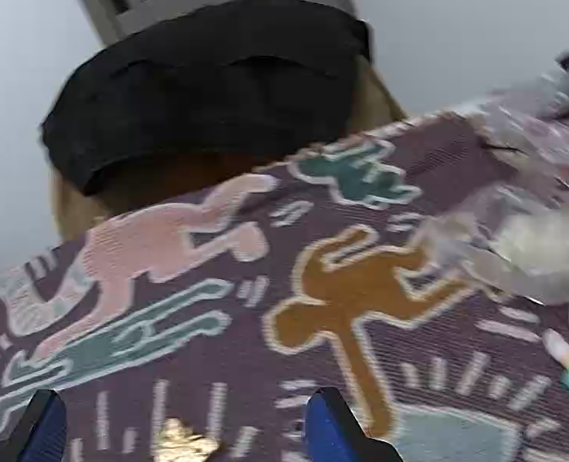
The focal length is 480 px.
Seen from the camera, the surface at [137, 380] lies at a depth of 324 millimetres.
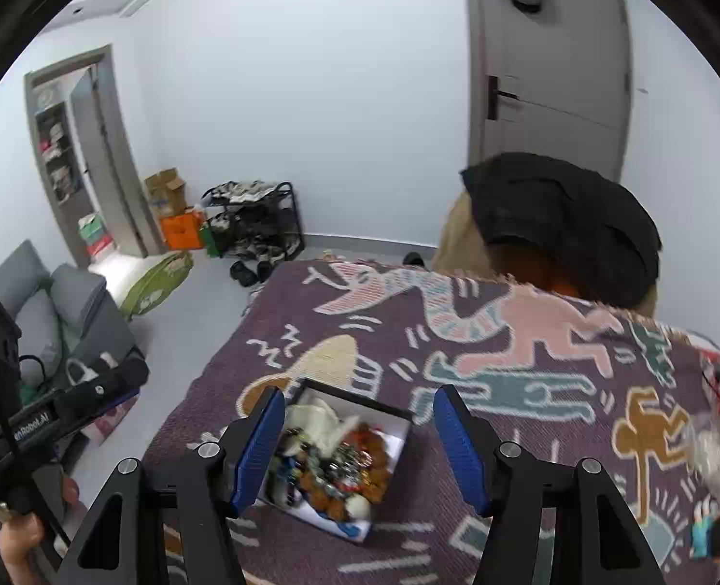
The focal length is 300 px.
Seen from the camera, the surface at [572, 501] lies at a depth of 50 millimetres.
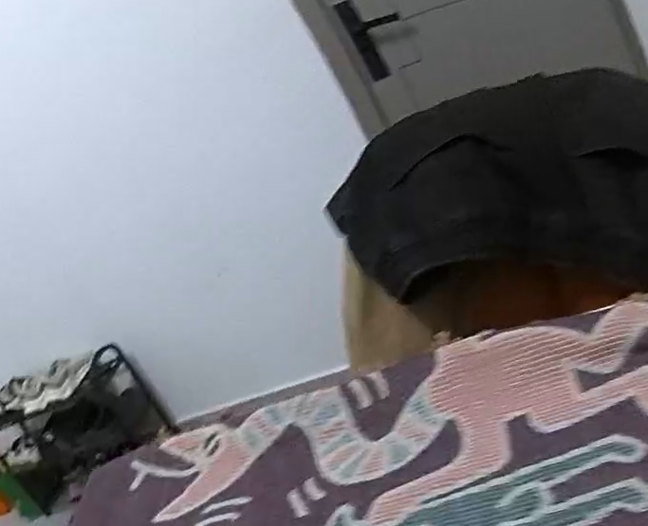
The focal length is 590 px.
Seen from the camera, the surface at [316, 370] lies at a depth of 1901 millimetres.
